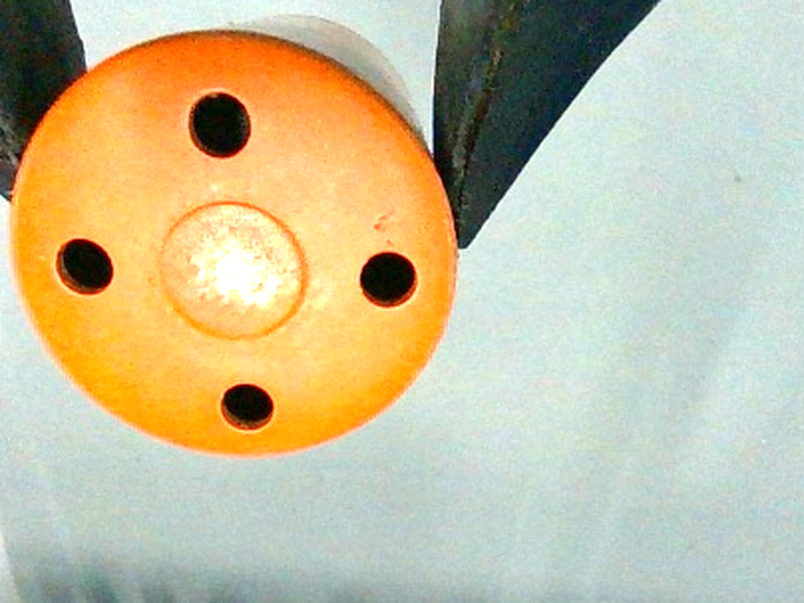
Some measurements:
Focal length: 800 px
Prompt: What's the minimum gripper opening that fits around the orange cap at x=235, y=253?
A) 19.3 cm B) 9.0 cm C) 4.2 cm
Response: C

